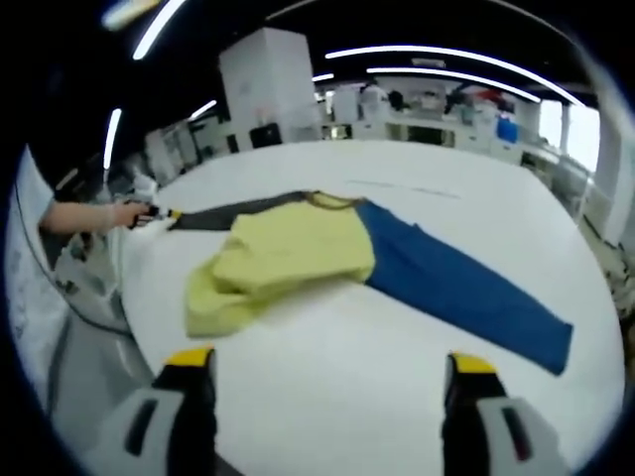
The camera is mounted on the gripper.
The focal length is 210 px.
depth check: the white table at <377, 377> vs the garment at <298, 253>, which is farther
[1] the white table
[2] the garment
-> [2]
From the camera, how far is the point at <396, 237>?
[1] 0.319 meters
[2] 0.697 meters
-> [1]
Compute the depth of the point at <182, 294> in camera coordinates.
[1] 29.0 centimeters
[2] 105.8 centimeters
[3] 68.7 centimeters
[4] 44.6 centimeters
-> [1]
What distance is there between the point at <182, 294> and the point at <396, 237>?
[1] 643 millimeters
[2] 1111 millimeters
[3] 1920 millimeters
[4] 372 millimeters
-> [4]
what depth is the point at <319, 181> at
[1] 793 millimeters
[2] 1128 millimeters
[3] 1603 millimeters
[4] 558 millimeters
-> [4]
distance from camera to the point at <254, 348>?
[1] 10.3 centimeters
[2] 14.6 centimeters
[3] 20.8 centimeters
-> [3]
